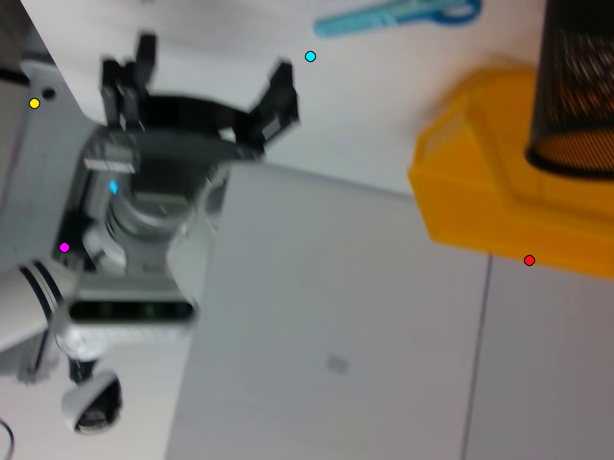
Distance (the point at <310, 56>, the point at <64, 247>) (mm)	1590
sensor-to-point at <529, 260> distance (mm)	544
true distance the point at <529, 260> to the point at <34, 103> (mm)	1803
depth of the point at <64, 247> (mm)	1855
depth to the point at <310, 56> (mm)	486
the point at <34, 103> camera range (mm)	1904
